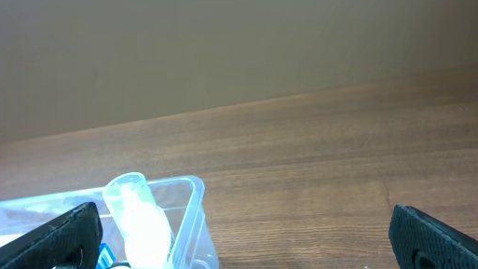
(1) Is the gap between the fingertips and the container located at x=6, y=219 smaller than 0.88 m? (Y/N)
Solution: Y
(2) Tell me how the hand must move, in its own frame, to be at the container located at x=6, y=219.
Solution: left: 0.266 m, down: 0.171 m and forward: 0.169 m
